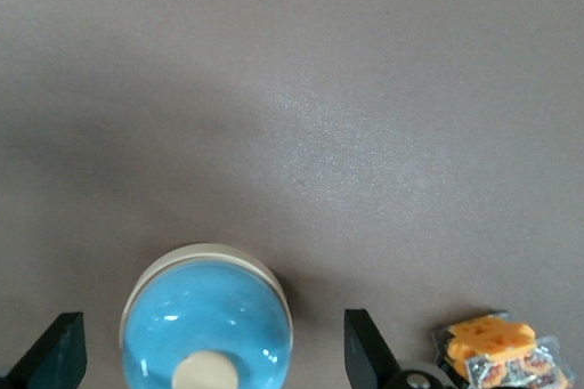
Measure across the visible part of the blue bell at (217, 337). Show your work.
True span: about 5.7 cm
Endpoints: (120, 337), (291, 337)
Span in pixels = 291 - 120 = 171 px
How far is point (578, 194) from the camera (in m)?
0.173
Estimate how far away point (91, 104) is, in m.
0.167
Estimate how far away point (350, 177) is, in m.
0.171
